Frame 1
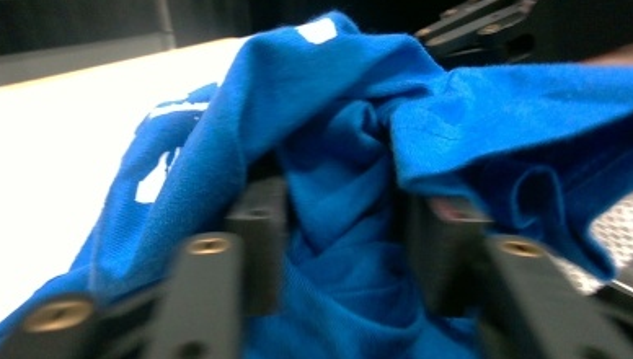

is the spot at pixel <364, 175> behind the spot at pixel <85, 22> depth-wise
No
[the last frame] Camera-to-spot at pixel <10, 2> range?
Around 125.1 centimeters
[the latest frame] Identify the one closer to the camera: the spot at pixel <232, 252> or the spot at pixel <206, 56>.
The spot at pixel <232, 252>
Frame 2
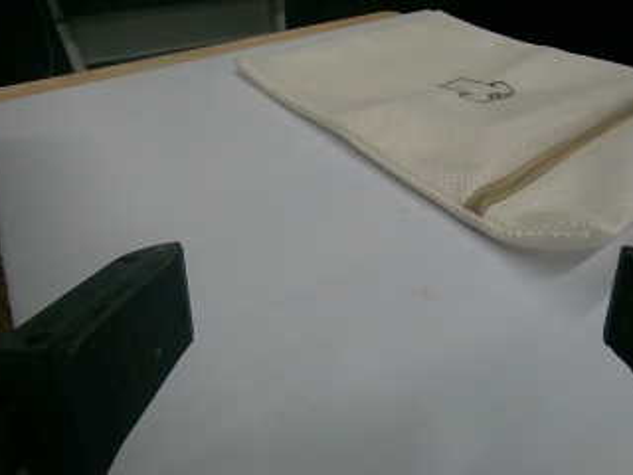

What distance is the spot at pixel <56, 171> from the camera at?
Around 31.6 centimeters
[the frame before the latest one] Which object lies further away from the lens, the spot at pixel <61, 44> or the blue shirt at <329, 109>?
The spot at pixel <61, 44>
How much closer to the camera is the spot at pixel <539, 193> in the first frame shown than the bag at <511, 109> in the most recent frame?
26.4 centimeters
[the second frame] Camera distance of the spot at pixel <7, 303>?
Around 22.1 centimeters
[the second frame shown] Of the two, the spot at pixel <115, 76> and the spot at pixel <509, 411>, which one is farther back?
The spot at pixel <115, 76>
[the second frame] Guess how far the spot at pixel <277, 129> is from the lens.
Around 35.3 centimeters
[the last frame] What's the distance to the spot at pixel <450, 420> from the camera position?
Around 17.3 centimeters
